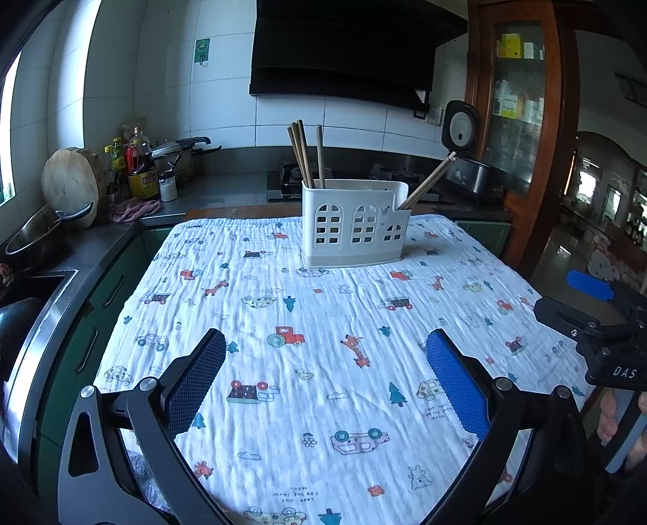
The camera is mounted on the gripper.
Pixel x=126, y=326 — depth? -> 268mm.
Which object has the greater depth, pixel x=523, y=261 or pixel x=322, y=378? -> Pixel x=523, y=261.
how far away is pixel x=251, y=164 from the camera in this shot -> 1096mm.
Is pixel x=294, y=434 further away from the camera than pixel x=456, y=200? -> Nope.
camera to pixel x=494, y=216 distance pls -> 942mm.
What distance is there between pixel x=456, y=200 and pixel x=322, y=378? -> 1016mm.
